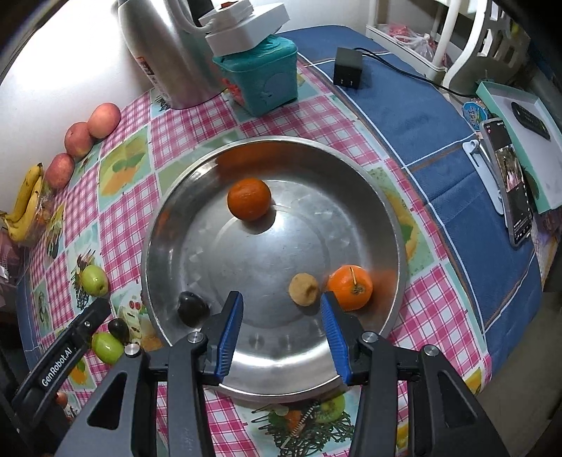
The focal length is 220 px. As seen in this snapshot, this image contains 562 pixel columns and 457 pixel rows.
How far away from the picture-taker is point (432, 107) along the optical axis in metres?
0.218

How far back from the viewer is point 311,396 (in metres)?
0.137

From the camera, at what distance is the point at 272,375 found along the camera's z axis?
16.3cm

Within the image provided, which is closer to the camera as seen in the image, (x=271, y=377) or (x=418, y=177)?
(x=271, y=377)

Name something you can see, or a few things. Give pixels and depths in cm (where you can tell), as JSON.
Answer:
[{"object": "steel plate", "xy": [369, 197], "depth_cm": 17.3}, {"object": "black adapter", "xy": [348, 72], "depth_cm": 21.1}, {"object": "dark fruit", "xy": [191, 308], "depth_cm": 17.7}, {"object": "phone", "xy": [509, 183]}, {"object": "small tan fruit", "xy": [304, 289], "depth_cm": 16.7}]

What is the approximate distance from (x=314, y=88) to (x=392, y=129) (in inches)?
4.76

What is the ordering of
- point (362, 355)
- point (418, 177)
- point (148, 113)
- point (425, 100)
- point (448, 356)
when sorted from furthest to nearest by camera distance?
point (148, 113) → point (425, 100) → point (418, 177) → point (448, 356) → point (362, 355)

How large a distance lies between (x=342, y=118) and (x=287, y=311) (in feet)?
0.745

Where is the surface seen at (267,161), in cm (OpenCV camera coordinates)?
(-1.3, -8.0, 20.4)

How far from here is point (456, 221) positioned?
0.596 feet

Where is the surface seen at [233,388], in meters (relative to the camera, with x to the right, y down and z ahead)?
(-0.039, 0.121, 0.146)

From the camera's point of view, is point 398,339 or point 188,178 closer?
point 398,339

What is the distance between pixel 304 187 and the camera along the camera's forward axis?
0.208m

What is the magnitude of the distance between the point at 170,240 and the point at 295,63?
0.779 feet

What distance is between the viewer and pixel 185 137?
0.808 feet

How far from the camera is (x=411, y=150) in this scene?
20.6 cm

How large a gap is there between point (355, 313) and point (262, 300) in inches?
3.35

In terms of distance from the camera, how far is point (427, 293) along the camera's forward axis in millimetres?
171
